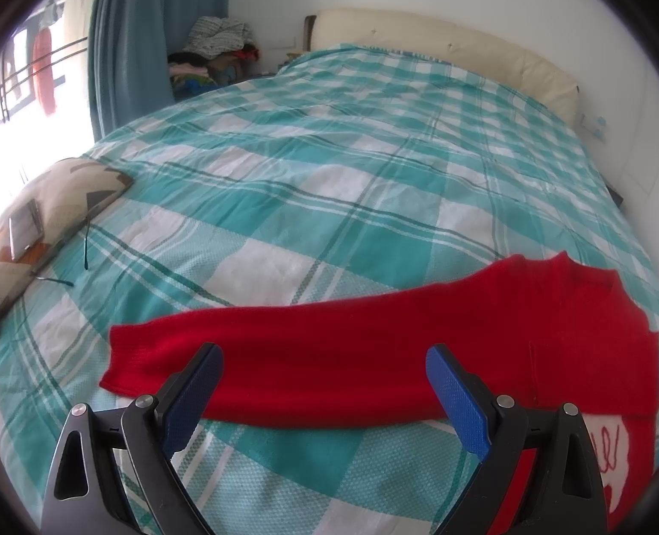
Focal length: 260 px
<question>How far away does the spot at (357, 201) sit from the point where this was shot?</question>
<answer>11.9 inches, roughly.</answer>
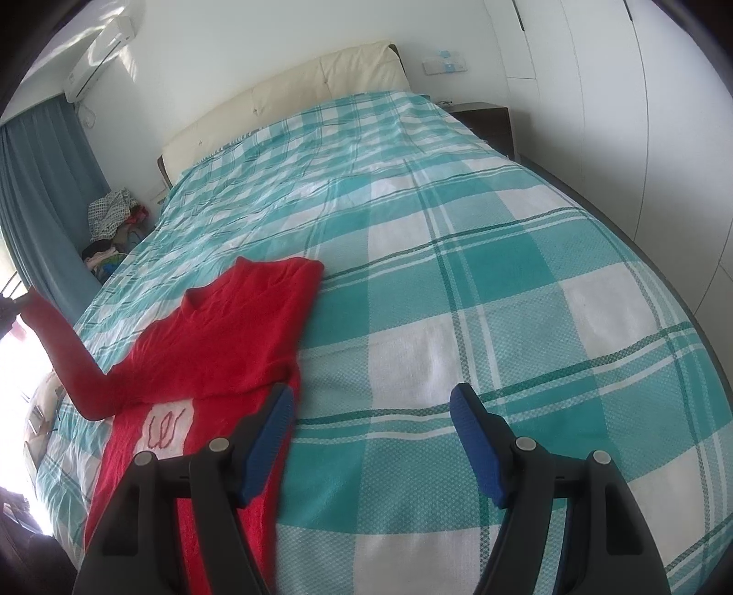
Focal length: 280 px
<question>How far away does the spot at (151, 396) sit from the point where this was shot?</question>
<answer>11.2 inches, roughly.</answer>
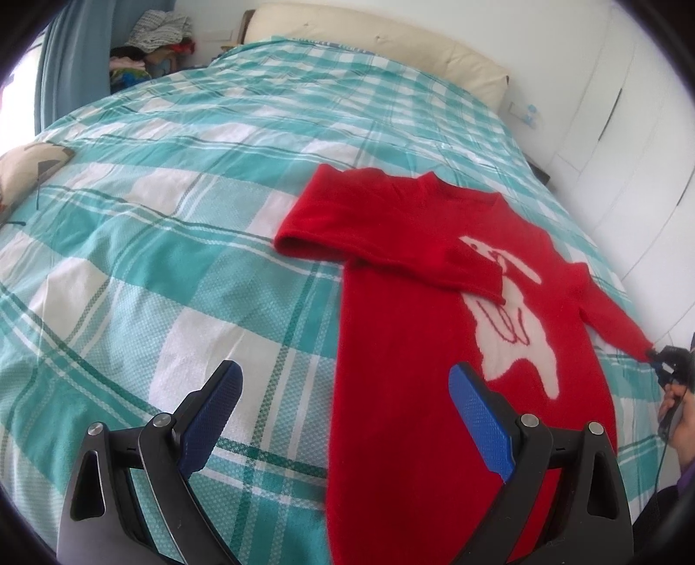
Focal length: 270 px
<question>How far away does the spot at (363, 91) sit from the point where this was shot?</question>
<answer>36.1 inches, roughly.</answer>
